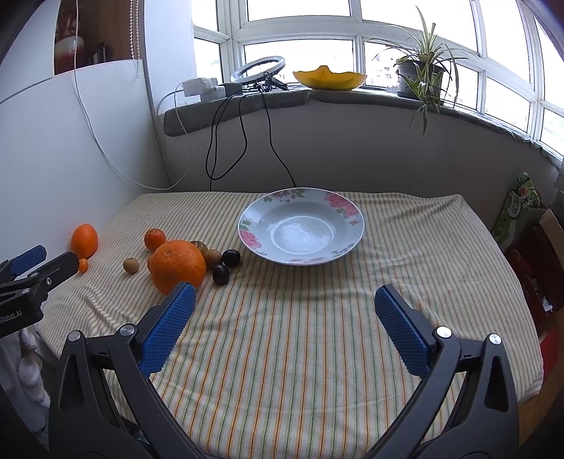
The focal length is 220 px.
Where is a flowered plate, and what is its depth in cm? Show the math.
Pixel: (298, 227)
Edges: (238, 226), (363, 226)
Span in pixels = 363 − 238 = 125 px
True span ≈ 17.5 cm
Distance = focal length × true span / span in pixels = 220 × 17.5 / 125 = 30.8 cm
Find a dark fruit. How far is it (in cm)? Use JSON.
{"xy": [232, 257], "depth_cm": 28.0}
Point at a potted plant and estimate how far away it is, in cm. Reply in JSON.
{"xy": [422, 69], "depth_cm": 31.3}
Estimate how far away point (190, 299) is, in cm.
9.9
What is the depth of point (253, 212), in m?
0.34
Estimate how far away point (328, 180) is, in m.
0.56
